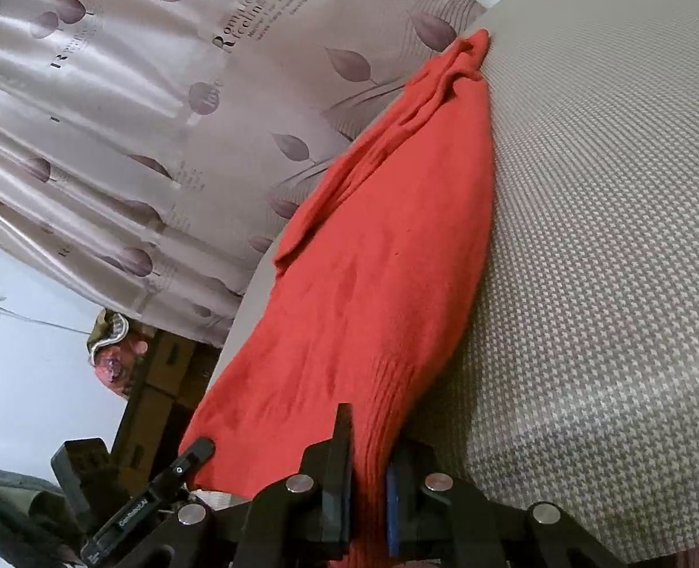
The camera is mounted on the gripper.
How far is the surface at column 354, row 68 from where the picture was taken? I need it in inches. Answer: Roughly 20.7 in
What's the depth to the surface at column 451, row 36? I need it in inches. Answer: Roughly 18.1 in
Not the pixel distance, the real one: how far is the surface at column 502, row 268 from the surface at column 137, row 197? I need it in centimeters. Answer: Roughly 93.5 cm
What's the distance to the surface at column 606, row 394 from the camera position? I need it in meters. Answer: Roughly 0.073 m
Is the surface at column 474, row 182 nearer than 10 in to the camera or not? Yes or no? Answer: Yes
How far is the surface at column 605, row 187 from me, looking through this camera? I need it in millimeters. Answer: Roughly 105 mm
